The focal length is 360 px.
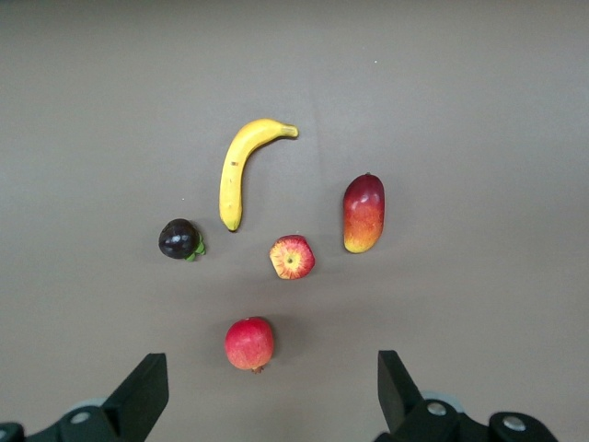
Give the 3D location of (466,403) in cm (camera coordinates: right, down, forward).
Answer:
(29.0, 30.7, 60.7)

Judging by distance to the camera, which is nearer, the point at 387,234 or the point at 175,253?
the point at 175,253

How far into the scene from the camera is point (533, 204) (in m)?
0.57

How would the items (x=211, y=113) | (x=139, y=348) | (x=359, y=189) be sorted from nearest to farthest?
1. (x=359, y=189)
2. (x=211, y=113)
3. (x=139, y=348)

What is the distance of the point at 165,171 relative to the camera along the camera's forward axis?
572mm

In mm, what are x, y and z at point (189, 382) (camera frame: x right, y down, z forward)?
(-185, 269, 605)

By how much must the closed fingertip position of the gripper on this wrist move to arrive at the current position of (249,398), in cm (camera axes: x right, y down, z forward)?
(-7.1, 23.4, 44.3)

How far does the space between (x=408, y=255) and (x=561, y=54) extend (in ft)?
1.29

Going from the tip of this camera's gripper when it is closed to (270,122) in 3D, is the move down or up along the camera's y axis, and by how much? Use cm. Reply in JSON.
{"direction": "up", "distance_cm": 21.6}

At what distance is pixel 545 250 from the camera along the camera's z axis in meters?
0.58

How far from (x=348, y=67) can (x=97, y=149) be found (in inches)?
16.56

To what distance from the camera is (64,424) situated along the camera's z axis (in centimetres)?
10.1

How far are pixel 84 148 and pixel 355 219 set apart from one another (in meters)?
0.45

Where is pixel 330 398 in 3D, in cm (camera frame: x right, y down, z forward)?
(5.7, 29.6, 60.7)

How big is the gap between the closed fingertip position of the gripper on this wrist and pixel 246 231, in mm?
427

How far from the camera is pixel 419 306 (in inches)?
23.28

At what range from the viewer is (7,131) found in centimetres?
56.6

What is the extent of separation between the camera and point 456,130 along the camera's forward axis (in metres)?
0.56

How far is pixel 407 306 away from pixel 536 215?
0.26 meters

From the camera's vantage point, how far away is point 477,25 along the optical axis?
54.9 centimetres

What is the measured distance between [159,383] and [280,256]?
1.250 ft

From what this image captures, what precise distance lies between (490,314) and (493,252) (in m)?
0.10

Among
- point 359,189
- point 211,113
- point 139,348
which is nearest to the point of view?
point 359,189

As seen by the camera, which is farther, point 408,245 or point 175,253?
point 408,245

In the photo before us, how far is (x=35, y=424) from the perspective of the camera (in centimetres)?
61.3

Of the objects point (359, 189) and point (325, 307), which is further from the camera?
point (325, 307)

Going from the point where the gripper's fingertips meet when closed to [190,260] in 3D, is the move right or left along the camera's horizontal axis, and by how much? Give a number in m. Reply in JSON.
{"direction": "left", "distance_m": 0.161}
